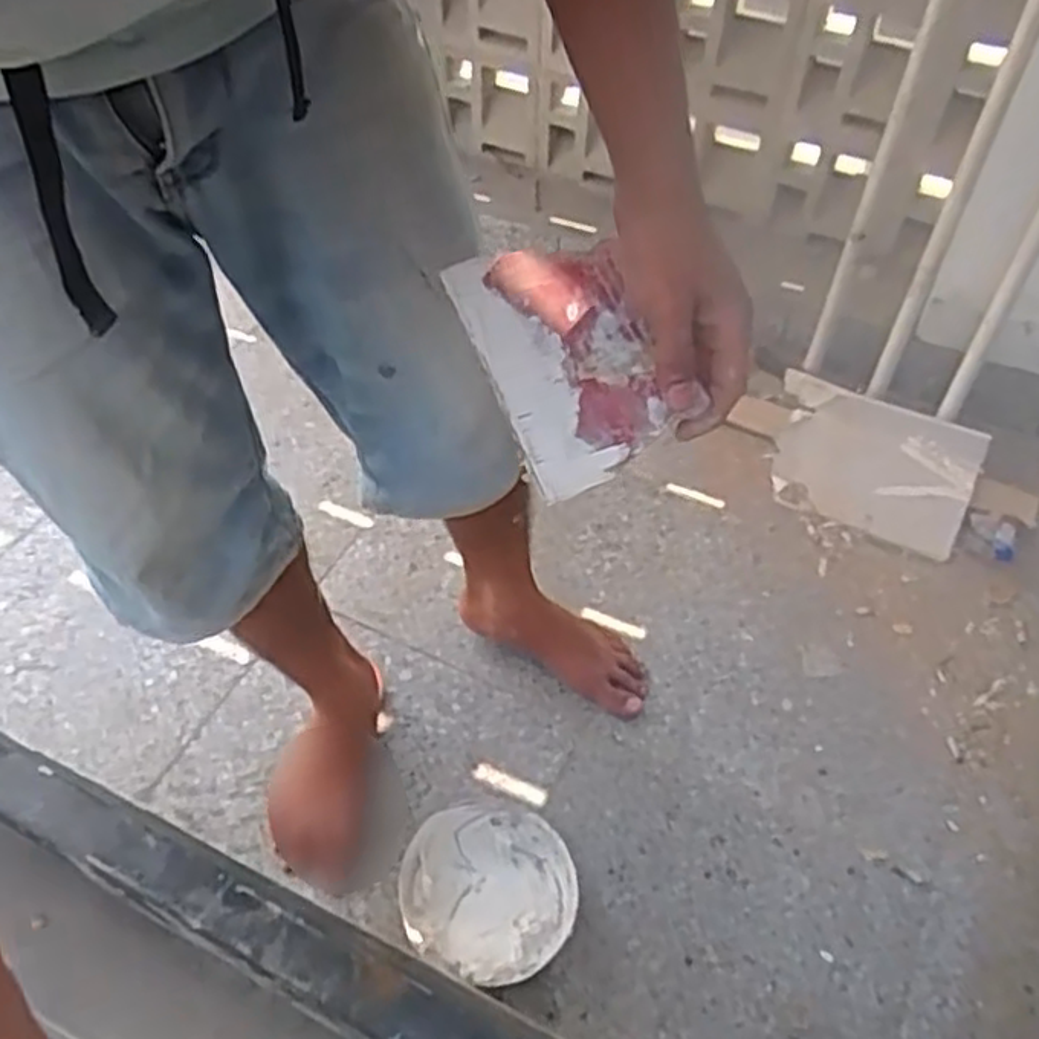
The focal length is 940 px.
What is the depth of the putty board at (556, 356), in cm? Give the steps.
Endpoints: (506, 252), (609, 480)
True span ≈ 15.3 cm
Span in the image = √((609 − 506)² + (480 − 252)²) = 250 px
Depth = focal length × true span / span in the image = 940 × 15.3 / 250 = 57.5 cm
